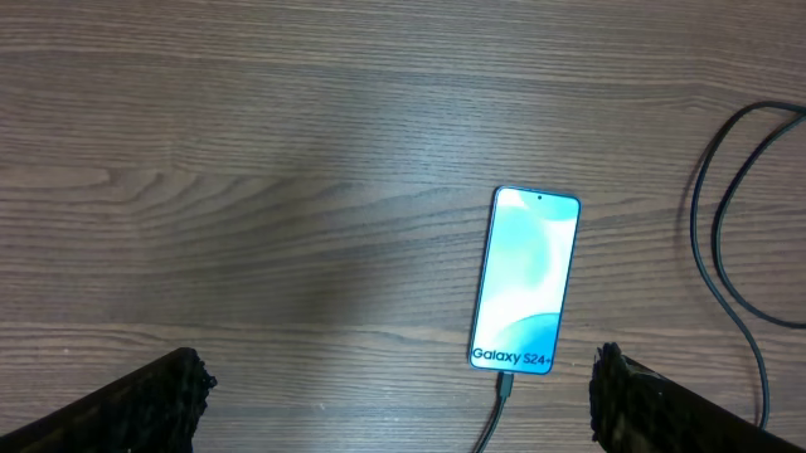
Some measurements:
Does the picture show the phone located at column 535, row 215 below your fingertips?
No.
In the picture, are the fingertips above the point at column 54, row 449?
Yes.
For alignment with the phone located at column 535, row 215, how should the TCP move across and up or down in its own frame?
Move the gripper 110 mm to the right and 70 mm down.
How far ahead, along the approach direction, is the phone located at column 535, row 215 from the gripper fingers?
Estimated 242 mm.
